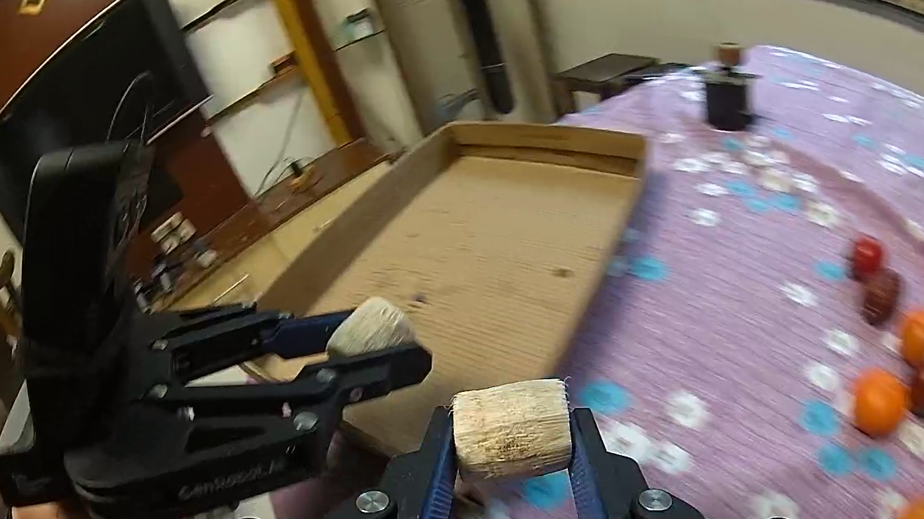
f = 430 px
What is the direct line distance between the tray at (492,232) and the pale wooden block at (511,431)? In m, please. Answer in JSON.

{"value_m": 0.236}

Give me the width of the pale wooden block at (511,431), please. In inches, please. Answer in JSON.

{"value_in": 1.2}

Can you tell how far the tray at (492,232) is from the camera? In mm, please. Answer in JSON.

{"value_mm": 324}

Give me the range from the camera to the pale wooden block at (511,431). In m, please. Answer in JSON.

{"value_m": 0.106}

